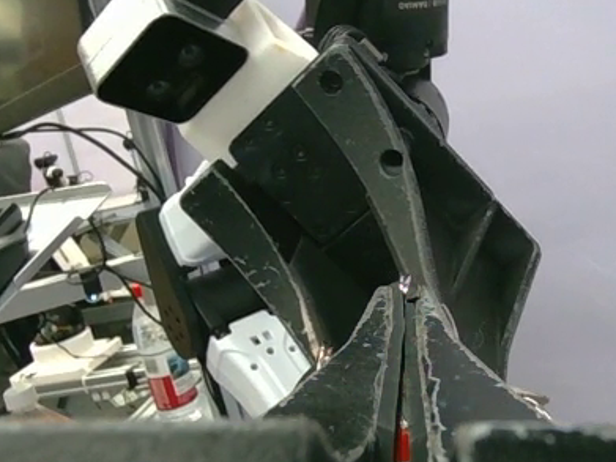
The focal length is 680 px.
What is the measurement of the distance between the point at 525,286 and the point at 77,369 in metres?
1.24

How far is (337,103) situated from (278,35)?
4.7cm

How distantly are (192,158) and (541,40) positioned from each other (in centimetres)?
39.8

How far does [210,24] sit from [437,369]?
0.17 meters

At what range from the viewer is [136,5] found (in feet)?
0.74

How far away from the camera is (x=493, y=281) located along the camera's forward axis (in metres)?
0.22

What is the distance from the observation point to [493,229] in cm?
23.1

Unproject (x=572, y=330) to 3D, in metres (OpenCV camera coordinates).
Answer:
(0.292, 0.109, 0.716)

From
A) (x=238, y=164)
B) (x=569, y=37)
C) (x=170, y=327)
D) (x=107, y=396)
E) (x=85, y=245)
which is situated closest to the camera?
(x=238, y=164)

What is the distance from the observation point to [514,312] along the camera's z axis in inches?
8.40

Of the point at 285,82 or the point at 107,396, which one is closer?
the point at 285,82

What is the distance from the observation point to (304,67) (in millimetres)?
240

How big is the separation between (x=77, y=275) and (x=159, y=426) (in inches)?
30.65

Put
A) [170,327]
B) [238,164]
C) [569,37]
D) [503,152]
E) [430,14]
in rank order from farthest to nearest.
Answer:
[503,152] → [569,37] → [170,327] → [430,14] → [238,164]

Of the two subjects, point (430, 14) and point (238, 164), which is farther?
point (430, 14)

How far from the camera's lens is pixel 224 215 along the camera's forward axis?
239 mm

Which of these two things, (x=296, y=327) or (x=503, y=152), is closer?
(x=296, y=327)

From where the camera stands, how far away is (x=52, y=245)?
0.60 m

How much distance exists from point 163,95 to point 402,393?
172 millimetres

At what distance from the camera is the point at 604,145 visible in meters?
0.66

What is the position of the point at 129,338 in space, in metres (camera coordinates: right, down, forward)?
(-0.353, 0.217, 1.459)

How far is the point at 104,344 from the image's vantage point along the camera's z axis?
4.636 feet

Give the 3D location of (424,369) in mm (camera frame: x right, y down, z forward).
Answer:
(17, 20, 95)
